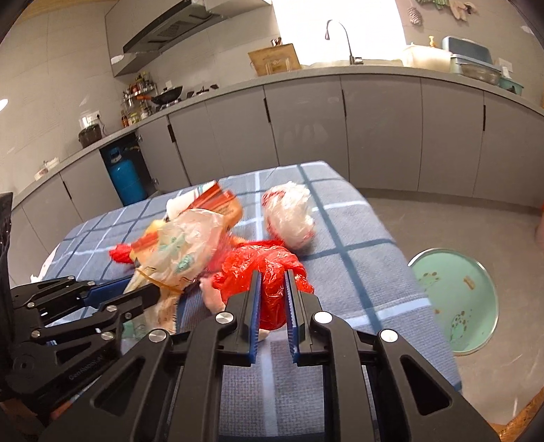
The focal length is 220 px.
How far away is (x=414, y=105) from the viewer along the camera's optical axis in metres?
0.800

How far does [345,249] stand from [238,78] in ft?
6.000

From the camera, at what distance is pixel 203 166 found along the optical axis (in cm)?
154.2

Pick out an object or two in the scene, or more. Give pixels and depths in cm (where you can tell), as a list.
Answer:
- green round basin (452, 302)
- crumpled red plastic bag (266, 273): 12.6 cm

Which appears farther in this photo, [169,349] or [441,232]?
[441,232]

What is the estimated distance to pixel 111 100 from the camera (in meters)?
1.588

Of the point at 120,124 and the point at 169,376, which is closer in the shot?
the point at 169,376

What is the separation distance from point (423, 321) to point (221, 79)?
6.770ft

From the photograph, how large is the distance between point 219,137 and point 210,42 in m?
1.055

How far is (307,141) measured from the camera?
1.162 metres

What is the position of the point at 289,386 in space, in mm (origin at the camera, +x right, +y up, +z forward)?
(15, -137, 141)

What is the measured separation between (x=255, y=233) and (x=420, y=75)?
1094 mm

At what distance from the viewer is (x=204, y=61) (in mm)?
1527

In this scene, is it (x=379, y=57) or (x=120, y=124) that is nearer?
(x=379, y=57)

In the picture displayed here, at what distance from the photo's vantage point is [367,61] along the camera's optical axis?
3.707 feet

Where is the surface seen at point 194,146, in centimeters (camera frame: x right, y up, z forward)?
(-56.4, 54.6, 145.9)

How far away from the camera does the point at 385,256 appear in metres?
0.239

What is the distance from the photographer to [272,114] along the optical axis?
113.5 centimetres
